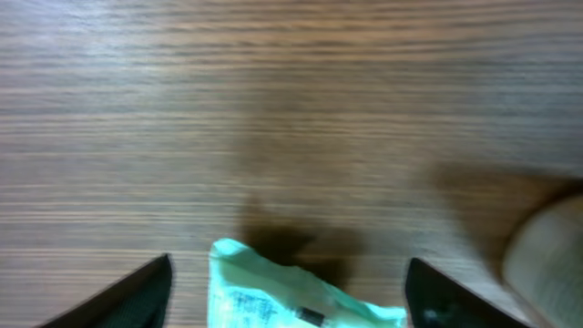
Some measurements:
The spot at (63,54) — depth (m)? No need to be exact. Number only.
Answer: 0.11
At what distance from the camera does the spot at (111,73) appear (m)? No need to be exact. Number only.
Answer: 0.11
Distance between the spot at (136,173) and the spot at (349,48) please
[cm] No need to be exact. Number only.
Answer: 10
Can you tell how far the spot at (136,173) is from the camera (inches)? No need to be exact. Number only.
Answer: 5
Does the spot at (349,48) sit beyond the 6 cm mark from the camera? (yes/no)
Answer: Yes
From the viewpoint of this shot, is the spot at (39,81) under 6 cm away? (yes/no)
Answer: No
